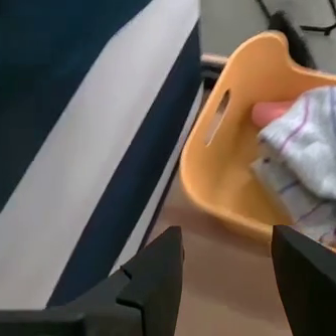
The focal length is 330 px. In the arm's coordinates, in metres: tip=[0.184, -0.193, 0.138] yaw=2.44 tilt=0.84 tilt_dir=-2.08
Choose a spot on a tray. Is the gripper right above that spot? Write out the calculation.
Tray: at (224, 191)
Going straight down, the gripper lands at: (257, 292)
Gap right in the picture ~ -0.022 m
Gap up in the picture ~ 0.080 m
Picture right, in the arm's axes = (cos(yaw), sin(yaw)) = (cos(2.44), sin(2.44)) = (-0.764, 0.645)
Picture up, in the arm's axes = (-sin(yaw), cos(yaw)) = (-0.645, -0.764)
Move = gap right * picture right + gap up * picture up = -0.022 * (-0.764, 0.645) + 0.080 * (-0.645, -0.764) = (-0.035, -0.075) m
Target = tip + move = (0.184, -0.193) + (-0.035, -0.075) = (0.149, -0.268) m
Distance to move = sqrt((-0.035)**2 + (-0.075)**2) = 0.083 m
Lined up (within 0.02 m)? 0.083 >= 0.02, so no
